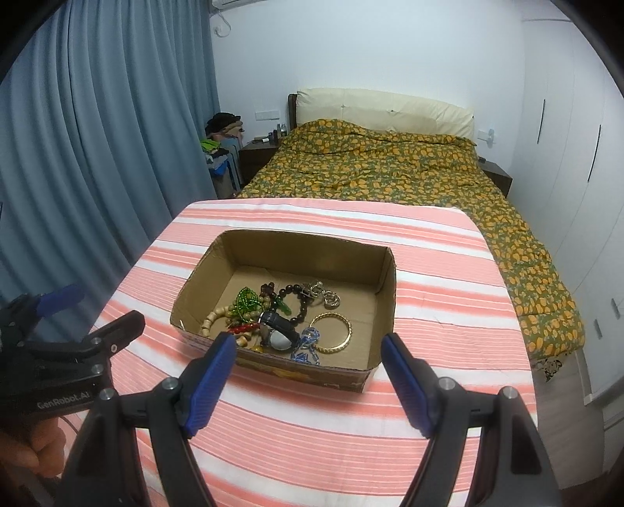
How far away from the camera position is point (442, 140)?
160.3cm

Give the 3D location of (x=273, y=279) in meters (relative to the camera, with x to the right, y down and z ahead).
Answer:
(-0.060, 0.019, 0.436)

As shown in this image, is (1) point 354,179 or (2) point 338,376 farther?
(1) point 354,179

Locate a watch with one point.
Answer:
(279, 332)

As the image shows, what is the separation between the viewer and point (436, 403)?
0.228ft

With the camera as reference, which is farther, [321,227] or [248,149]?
[248,149]

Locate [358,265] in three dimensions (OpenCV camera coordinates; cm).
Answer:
(8.4, -0.8, 38.6)

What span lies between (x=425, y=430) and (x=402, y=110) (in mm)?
2230

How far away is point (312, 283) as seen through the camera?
1.380 ft

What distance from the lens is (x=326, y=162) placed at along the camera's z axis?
1.618m

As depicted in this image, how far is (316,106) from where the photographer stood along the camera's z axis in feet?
5.721

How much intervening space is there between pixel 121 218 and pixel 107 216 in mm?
110

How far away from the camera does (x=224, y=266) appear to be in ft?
1.401

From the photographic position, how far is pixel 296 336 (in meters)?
0.323

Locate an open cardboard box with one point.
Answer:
(386, 289)

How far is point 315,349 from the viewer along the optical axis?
33.3 centimetres

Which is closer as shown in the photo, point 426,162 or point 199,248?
point 199,248

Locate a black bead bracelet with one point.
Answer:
(304,304)

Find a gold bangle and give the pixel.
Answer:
[332,330]

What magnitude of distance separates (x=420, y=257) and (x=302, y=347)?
0.304m

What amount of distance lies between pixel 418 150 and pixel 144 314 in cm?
199.9

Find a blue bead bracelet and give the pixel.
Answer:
(306, 347)
